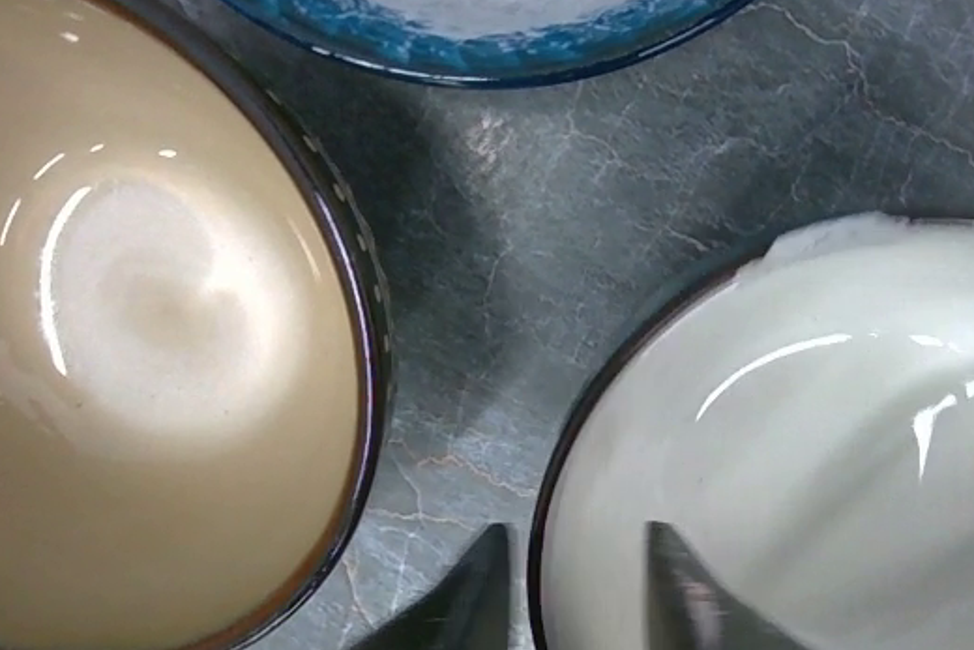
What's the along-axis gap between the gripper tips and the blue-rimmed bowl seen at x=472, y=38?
3.1 cm.
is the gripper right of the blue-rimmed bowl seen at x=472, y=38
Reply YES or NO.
YES.
